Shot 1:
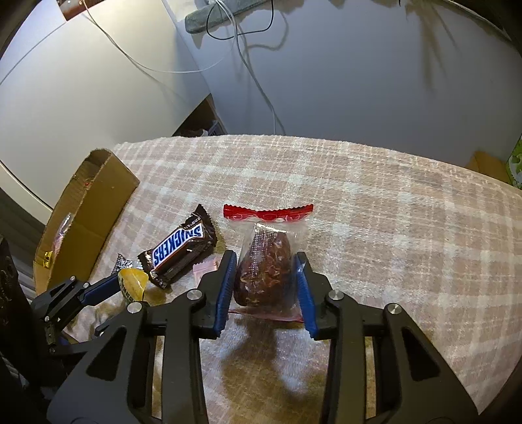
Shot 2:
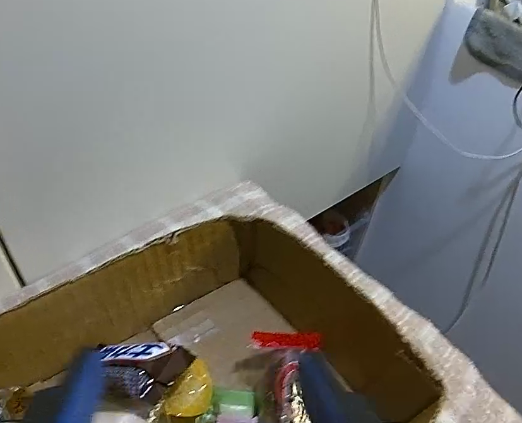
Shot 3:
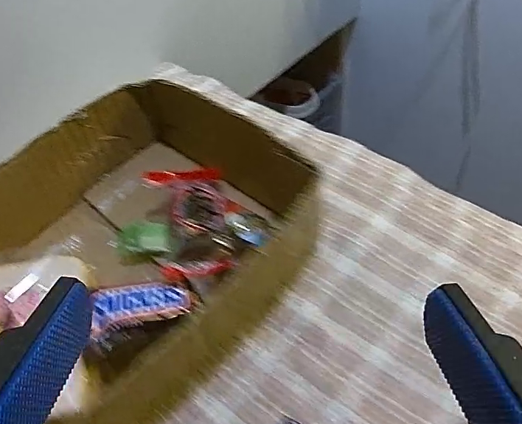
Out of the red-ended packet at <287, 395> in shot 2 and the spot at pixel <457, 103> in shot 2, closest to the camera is the red-ended packet at <287, 395> in shot 2.
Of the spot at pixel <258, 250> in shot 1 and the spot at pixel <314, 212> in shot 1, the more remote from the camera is the spot at pixel <314, 212> in shot 1.
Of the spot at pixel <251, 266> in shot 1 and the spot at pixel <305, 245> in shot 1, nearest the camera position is the spot at pixel <251, 266> in shot 1.
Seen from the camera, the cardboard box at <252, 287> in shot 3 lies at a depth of 0.224 m.
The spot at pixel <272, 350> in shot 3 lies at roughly 0.244 m from the camera.
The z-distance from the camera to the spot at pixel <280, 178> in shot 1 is 0.179 m.
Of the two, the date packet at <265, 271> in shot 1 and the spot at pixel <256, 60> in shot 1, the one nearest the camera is the date packet at <265, 271> in shot 1.
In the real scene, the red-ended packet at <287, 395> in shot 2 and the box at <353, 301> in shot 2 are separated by 0.064 m, point to point.
